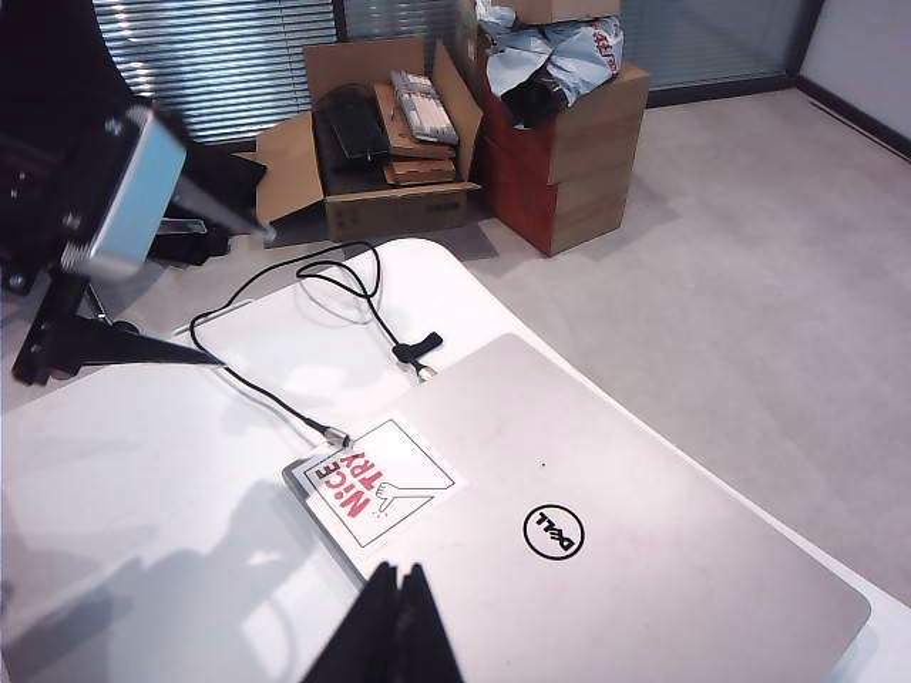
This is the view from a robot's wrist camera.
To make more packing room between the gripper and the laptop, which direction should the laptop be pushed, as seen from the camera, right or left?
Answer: right
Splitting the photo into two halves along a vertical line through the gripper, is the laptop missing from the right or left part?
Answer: left
